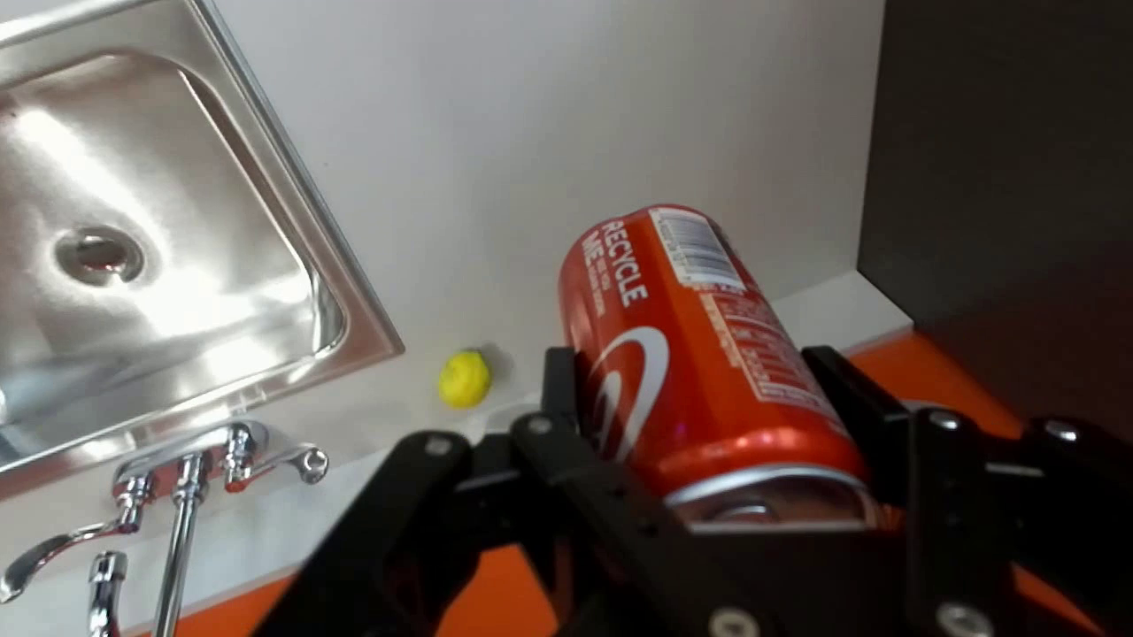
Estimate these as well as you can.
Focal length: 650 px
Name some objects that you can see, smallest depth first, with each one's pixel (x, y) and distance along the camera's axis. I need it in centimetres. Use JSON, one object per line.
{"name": "chrome faucet", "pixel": [108, 571], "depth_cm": 47.2}
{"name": "stainless steel sink", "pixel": [170, 264], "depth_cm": 59.5}
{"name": "chrome faucet", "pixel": [182, 470], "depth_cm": 64.0}
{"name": "yellow ball", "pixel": [465, 380], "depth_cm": 66.8}

